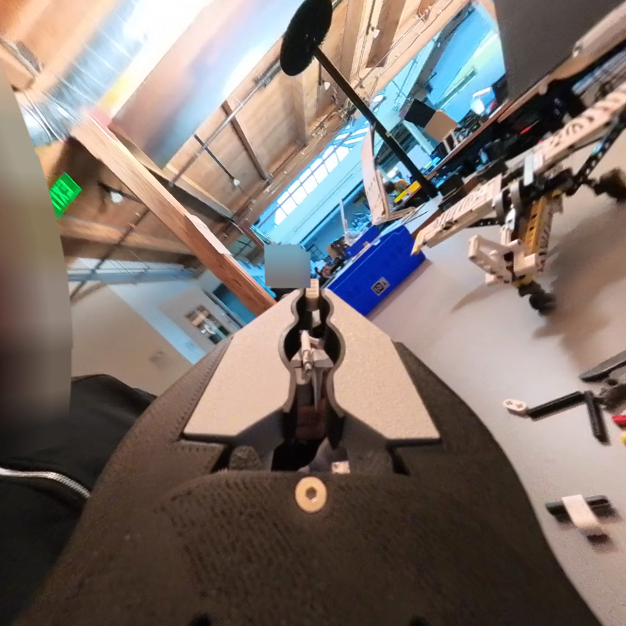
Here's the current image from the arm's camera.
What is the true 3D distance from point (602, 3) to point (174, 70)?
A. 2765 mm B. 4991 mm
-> A
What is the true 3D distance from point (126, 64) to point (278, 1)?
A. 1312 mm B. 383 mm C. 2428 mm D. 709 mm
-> A
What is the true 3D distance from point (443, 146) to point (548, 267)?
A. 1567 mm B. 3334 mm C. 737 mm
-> B
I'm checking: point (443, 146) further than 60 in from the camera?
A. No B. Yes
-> B
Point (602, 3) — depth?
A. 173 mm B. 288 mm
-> B
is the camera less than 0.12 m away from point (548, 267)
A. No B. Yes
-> A
